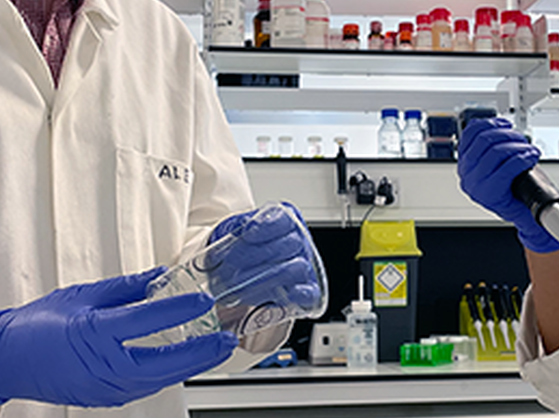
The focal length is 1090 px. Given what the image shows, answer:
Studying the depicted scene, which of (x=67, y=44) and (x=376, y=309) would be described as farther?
(x=376, y=309)

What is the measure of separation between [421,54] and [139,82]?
1.88 meters

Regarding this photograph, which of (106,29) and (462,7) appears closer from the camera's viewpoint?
(106,29)

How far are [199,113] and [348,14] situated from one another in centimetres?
230

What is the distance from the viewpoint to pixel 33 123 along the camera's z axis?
1.30m

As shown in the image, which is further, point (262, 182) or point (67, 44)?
point (262, 182)

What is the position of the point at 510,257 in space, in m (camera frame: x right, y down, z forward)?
(0.72, 0.15, 3.36)

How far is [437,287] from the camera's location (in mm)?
3342

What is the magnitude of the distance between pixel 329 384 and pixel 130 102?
4.73ft

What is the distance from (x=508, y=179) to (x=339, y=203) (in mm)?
1821

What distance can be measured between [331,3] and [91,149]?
2.41 m

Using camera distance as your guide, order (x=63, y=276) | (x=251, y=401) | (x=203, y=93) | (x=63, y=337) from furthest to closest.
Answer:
(x=251, y=401), (x=203, y=93), (x=63, y=276), (x=63, y=337)

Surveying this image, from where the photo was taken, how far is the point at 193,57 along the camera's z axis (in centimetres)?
154

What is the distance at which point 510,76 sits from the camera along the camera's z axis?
339cm

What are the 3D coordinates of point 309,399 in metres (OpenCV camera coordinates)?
(0.08, 0.46, 2.68)

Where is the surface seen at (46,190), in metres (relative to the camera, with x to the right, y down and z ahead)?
(-0.26, -0.02, 1.30)

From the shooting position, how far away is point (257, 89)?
331cm

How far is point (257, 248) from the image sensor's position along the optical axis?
1149 mm

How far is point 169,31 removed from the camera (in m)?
1.53

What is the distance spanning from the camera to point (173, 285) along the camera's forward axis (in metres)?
1.09

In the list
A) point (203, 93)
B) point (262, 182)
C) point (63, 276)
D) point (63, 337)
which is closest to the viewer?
point (63, 337)

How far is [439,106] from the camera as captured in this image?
3.58 metres

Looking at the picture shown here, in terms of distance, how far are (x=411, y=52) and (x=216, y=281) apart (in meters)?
2.16
